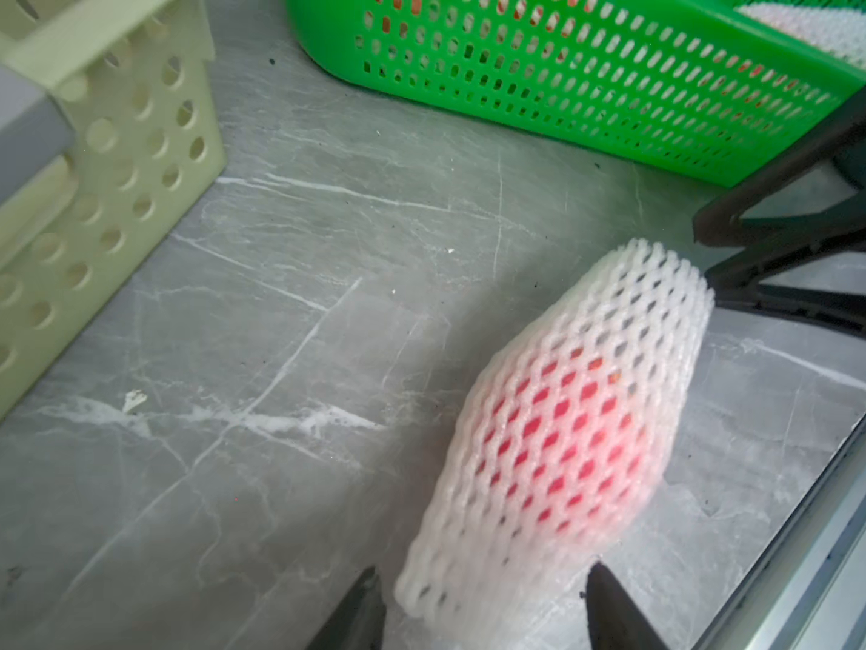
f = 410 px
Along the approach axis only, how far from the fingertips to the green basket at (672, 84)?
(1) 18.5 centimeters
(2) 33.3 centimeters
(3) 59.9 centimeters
(1)
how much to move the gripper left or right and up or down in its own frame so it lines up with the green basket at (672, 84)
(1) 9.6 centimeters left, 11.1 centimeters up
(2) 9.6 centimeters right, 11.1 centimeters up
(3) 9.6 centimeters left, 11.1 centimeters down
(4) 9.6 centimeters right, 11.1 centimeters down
(2)
